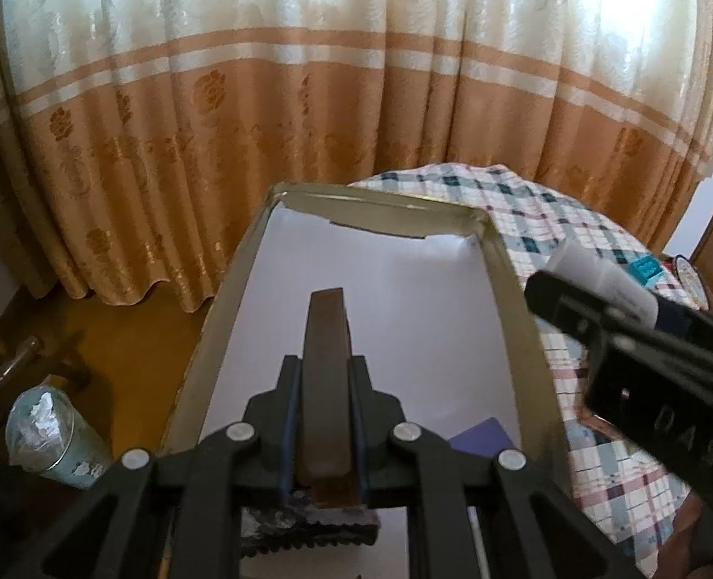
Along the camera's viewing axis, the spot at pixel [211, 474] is 6.0 cm out.
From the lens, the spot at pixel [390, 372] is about 21.5 cm away.
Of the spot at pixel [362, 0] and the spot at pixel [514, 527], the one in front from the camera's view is the spot at pixel [514, 527].
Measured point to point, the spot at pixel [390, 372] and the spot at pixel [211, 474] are 16.4 cm apart.
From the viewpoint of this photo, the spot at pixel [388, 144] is 60.0 cm away.
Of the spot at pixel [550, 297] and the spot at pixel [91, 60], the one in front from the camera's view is the spot at pixel [550, 297].
